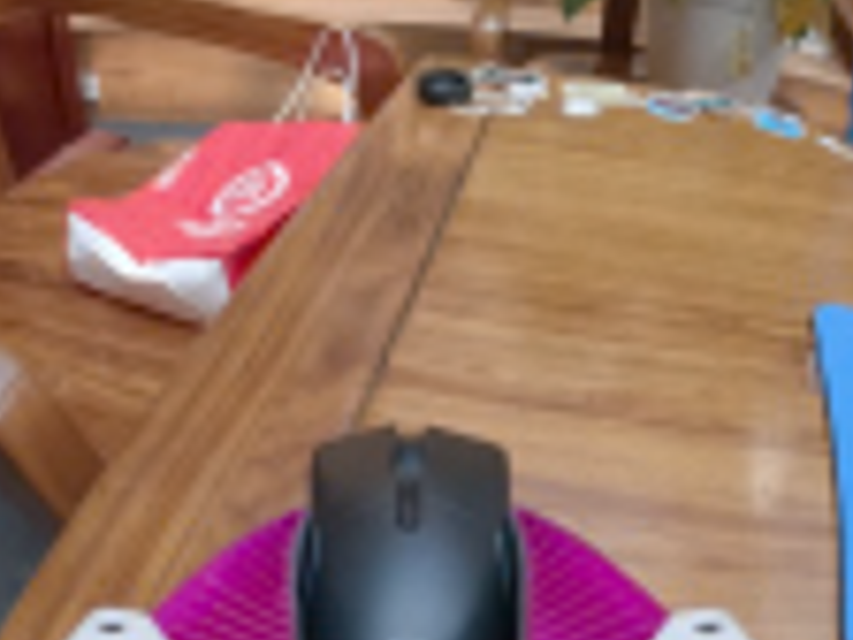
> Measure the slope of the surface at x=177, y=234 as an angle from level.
About 13°
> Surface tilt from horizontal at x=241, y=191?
About 21°
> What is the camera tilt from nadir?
About 50°
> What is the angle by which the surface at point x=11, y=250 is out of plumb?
About 89°
